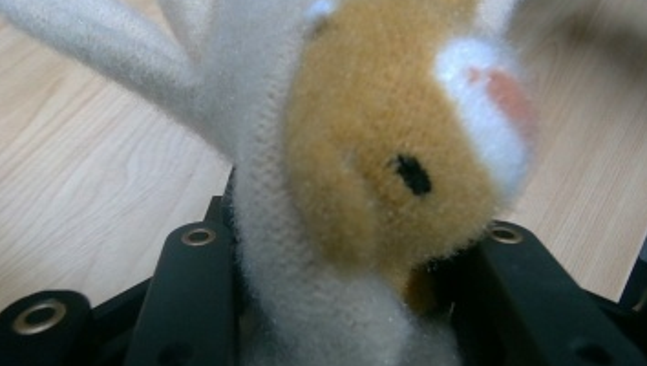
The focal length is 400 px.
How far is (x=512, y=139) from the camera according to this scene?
6.7 centimetres

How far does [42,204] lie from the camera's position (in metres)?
0.21

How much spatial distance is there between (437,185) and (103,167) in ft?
0.71

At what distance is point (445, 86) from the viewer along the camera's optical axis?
63 millimetres

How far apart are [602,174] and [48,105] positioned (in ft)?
1.21

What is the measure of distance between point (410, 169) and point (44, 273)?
21.6 centimetres

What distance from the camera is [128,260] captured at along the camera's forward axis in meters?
0.21

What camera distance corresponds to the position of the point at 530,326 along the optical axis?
0.06 m

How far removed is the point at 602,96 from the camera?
12.36 inches

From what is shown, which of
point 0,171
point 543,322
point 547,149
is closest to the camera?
point 543,322

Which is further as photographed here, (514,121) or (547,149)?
(547,149)

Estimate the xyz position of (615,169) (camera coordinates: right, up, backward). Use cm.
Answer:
(20.5, 1.0, -29.1)

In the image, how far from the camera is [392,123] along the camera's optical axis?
62mm

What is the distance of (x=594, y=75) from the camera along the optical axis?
12.60 inches

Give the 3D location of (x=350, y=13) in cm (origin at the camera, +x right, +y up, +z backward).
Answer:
(0.4, 2.8, -6.6)

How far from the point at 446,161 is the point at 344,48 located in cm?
2.4

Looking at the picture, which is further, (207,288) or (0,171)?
(0,171)

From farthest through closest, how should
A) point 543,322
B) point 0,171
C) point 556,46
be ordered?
point 556,46 → point 0,171 → point 543,322

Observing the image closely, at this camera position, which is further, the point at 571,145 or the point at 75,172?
the point at 571,145

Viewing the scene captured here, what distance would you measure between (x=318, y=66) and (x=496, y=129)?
0.03 m

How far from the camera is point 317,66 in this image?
65mm

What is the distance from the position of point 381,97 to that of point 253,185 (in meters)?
0.03

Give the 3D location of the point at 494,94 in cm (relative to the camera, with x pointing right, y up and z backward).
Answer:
(2.8, 1.4, -6.6)
